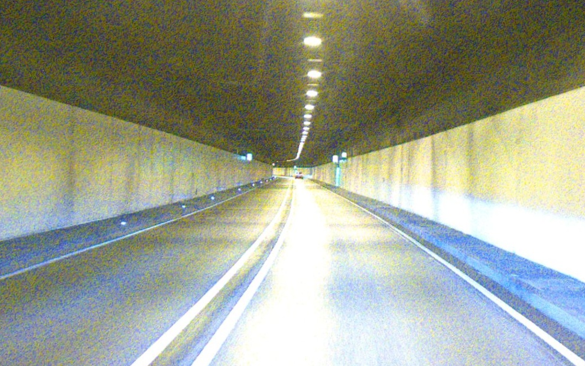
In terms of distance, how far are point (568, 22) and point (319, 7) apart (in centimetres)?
685

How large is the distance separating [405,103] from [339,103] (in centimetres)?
911

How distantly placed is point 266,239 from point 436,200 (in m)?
8.91

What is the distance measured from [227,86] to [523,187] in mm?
24691

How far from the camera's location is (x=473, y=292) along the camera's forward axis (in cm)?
1251

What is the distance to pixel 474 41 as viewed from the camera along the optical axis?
23.2 meters

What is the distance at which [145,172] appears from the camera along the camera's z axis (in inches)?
1295

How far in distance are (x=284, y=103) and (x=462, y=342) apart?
40658 mm

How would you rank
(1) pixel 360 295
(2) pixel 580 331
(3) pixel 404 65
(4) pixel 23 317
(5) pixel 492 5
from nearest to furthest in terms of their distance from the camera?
(2) pixel 580 331 < (4) pixel 23 317 < (1) pixel 360 295 < (5) pixel 492 5 < (3) pixel 404 65

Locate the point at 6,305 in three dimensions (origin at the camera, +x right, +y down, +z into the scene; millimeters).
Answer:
(-3220, 1317, 11128)

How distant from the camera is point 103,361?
791 cm

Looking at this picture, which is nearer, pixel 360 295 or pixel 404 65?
pixel 360 295

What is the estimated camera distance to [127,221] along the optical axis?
1043 inches

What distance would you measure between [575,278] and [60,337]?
717 cm

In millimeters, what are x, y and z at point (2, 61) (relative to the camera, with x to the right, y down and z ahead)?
(-5199, -2084, 17634)

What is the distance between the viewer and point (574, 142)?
13652 millimetres

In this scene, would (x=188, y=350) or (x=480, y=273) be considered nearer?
(x=188, y=350)

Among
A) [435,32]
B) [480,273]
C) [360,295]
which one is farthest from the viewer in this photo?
[435,32]

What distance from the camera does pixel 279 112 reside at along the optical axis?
188 feet

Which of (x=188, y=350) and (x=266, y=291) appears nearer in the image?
(x=188, y=350)

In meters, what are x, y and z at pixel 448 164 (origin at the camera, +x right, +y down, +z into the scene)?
(4.51, -0.52, 27.43)

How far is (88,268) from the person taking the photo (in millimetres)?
15586

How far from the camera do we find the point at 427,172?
32.1 m
